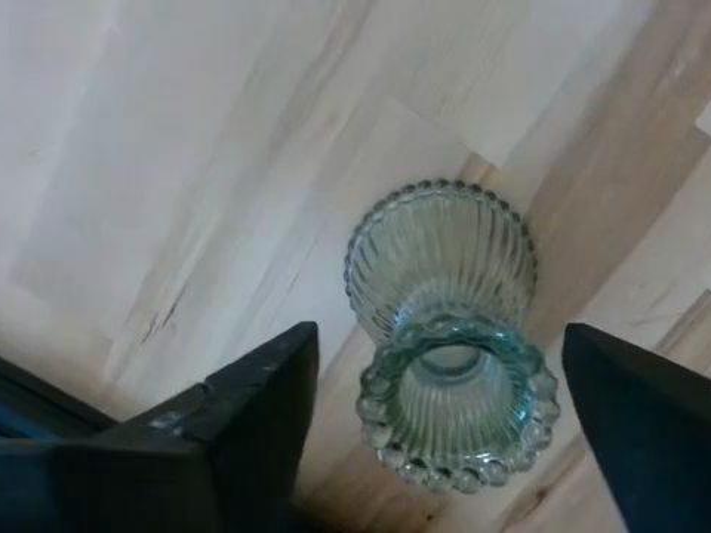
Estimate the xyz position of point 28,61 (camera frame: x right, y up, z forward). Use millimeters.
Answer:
(-114, 72, 178)

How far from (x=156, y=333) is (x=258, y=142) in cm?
8.6

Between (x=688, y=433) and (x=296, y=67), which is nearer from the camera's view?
(x=688, y=433)

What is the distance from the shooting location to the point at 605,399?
3.28 inches

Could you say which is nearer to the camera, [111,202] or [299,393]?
[299,393]

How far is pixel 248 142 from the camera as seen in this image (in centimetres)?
17.5

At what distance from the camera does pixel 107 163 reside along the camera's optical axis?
183mm

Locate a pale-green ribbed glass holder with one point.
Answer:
(443, 348)

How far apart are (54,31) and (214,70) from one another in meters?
0.057

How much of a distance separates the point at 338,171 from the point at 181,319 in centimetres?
8.4

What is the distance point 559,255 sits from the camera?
6.63 inches

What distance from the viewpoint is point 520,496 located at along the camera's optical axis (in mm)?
191

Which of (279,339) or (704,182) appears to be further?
(704,182)

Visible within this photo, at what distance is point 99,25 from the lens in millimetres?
172

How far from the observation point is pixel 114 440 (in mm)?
62

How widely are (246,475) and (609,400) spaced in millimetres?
63

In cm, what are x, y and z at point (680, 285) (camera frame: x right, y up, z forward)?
(11.9, -0.7, 16.5)

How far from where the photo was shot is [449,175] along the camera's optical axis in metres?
0.168
